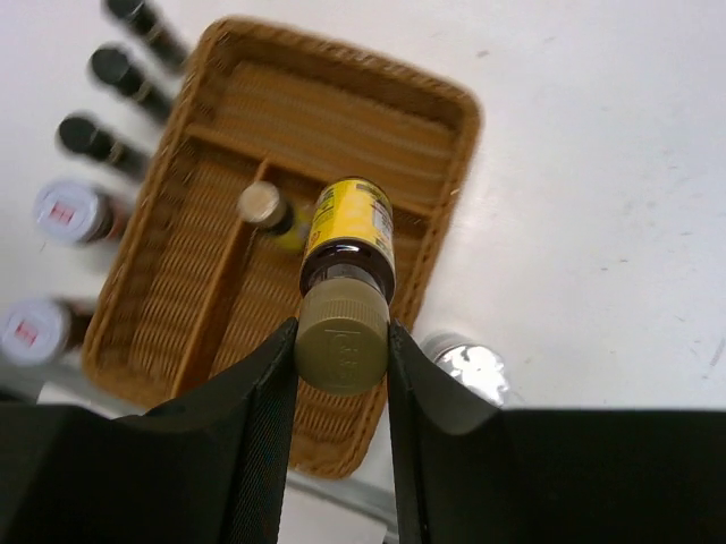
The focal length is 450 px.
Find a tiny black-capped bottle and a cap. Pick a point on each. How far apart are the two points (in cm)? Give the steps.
Tiny black-capped bottle: pixel (111, 67), depth: about 39.5 cm
Cap: pixel (342, 342), depth: about 12.3 cm
Offset across the image: about 30.3 cm
Depth offset = 39.5 - 12.3 = 27.2 cm
Total distance = sqrt(offset across the image^2 + depth offset^2) = sqrt(30.3^2 + 27.2^2) = 40.7 cm
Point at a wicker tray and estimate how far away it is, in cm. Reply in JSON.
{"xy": [284, 107], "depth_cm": 48.4}
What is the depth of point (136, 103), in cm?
44.1
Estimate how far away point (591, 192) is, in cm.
46.6
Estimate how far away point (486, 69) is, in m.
0.48
